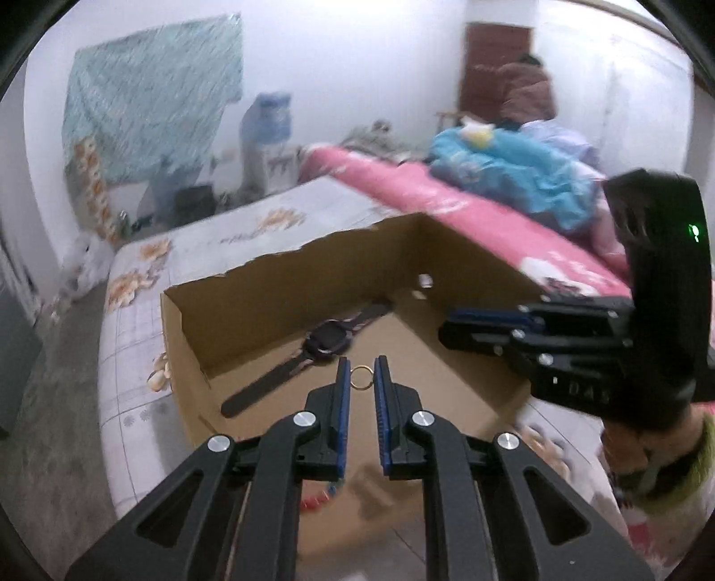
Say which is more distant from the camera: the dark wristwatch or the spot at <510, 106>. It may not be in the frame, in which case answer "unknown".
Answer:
The spot at <510, 106>.
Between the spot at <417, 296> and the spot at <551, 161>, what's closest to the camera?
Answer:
The spot at <417, 296>.
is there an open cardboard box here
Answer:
Yep.
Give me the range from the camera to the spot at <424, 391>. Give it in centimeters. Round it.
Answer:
26 cm.
